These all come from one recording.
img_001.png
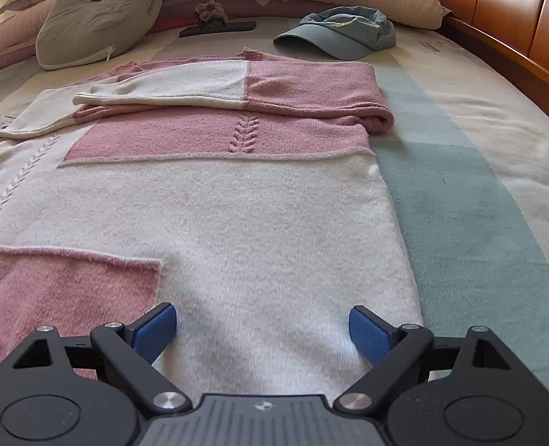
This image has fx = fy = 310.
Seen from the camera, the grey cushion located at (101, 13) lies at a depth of 48.4cm.
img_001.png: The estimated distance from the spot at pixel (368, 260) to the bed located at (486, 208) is 12.5cm.
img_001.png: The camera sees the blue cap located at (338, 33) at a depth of 46.2cm.
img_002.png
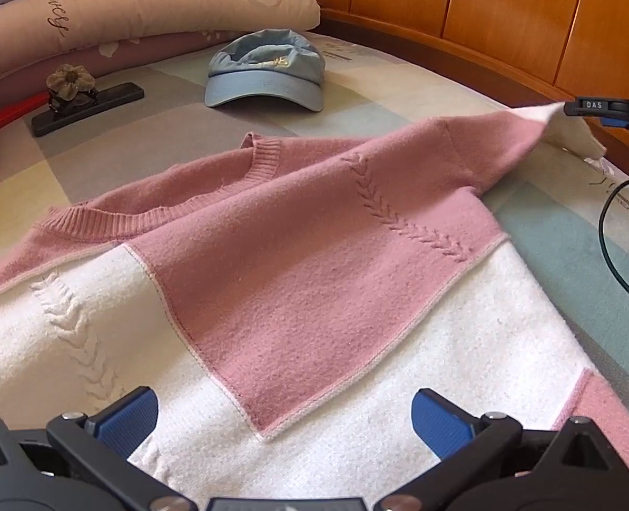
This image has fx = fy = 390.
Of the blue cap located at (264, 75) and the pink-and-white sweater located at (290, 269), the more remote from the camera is the blue cap.
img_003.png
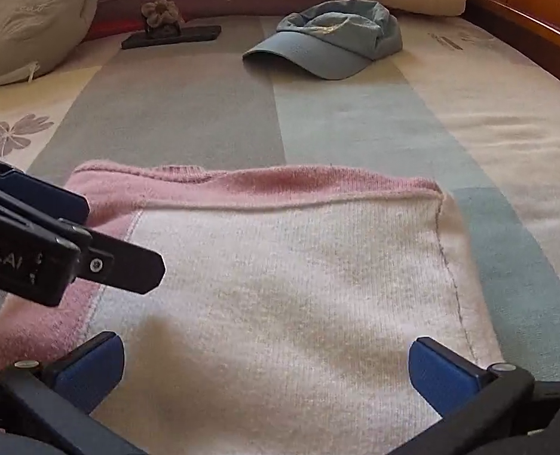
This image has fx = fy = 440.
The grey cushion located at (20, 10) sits 50.5cm from the camera.
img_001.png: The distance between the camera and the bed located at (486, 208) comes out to 21.1cm.
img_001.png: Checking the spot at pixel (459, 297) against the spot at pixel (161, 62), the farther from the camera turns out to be the spot at pixel (161, 62).
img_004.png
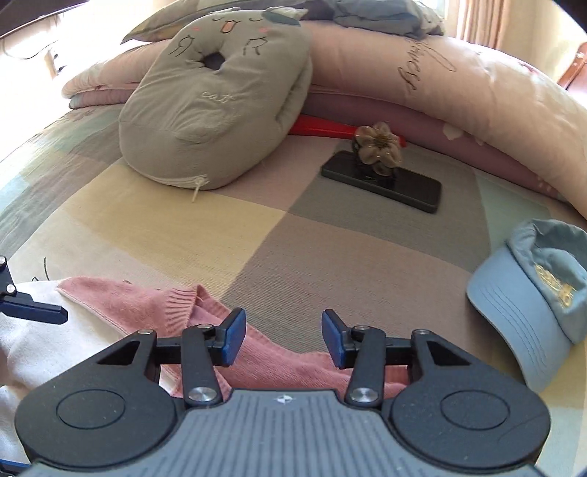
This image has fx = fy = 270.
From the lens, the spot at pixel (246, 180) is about 34.6cm away.
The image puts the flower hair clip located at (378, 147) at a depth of 30.8cm.
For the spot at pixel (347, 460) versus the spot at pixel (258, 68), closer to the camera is the spot at pixel (347, 460).
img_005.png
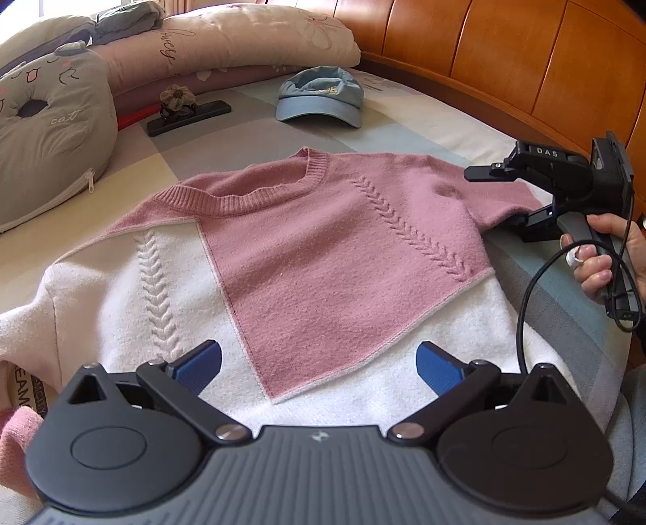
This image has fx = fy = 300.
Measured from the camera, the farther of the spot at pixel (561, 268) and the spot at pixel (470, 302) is the spot at pixel (561, 268).
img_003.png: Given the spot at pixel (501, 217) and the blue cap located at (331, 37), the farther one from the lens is the blue cap located at (331, 37).
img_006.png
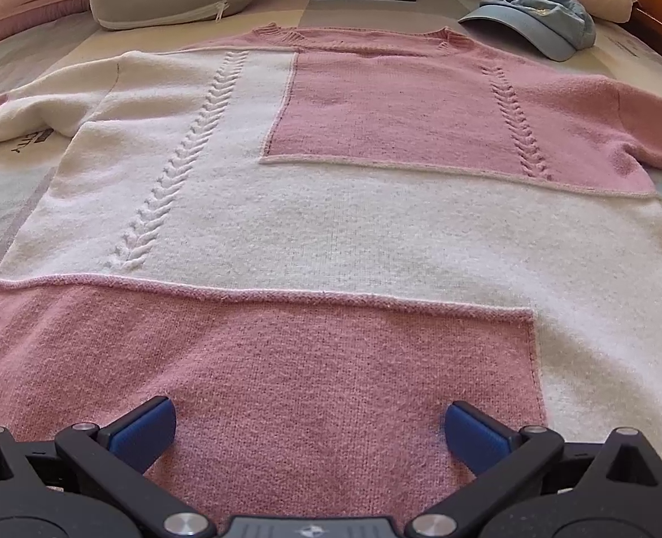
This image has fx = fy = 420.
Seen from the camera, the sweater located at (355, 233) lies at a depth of 20.8cm.
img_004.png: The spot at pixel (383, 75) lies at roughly 33.3cm from the camera.
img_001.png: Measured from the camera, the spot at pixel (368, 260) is 17.5cm away.
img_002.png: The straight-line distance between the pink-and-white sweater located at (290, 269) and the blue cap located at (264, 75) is 32.6cm.
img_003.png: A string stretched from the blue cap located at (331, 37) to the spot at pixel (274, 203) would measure 34.8cm.
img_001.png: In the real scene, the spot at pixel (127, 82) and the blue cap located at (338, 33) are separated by 34.7cm, point to point.
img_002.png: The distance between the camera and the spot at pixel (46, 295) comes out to 19.0cm.
